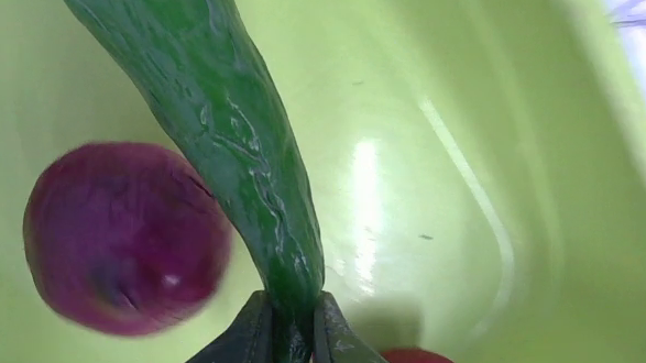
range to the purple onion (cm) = 14
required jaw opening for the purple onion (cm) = 7
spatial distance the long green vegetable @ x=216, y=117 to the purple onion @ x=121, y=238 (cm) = 6
